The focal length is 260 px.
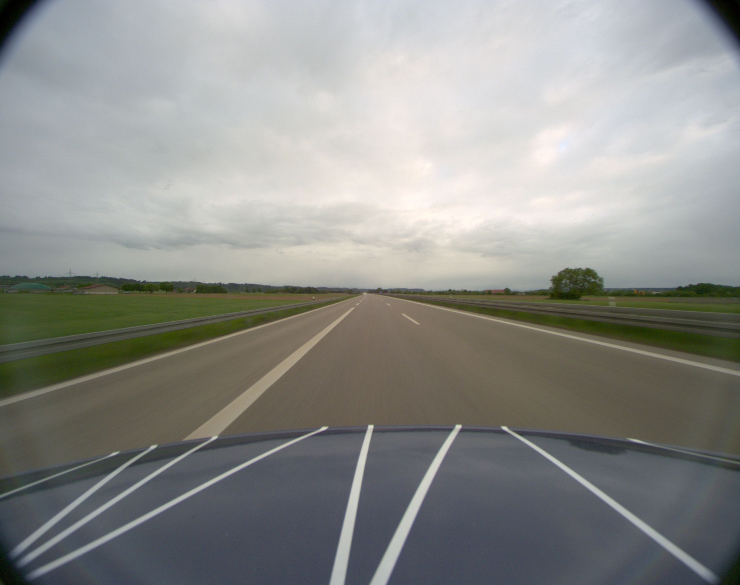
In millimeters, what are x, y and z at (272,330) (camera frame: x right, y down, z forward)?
(-4616, 1637, 12120)

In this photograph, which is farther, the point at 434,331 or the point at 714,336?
the point at 434,331

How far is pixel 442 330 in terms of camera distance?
35.3 ft

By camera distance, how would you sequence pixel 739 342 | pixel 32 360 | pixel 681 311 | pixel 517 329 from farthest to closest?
pixel 681 311, pixel 517 329, pixel 739 342, pixel 32 360

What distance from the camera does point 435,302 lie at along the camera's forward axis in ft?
102

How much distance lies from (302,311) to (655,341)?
20.4 m

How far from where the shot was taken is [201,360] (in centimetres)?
687

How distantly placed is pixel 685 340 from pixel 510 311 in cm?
749

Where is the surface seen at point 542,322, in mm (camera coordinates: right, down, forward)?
(7716, 1221, 11757)

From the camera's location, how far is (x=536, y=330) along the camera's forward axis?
33.9 feet

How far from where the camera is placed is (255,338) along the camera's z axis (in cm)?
999

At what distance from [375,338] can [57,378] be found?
776cm

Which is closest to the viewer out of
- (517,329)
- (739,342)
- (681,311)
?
(739,342)

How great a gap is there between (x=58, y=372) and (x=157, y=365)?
162 cm

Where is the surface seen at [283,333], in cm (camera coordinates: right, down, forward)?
(-377, 163, 1114)

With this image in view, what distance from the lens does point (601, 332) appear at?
8.74 m

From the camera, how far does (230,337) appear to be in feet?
34.7

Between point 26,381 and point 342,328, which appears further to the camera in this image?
point 342,328

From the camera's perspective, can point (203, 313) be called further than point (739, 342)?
Yes

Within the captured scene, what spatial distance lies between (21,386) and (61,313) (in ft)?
104

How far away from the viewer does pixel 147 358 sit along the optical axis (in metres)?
7.03

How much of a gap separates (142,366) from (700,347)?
46.2 ft

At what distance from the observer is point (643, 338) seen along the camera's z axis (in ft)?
24.6
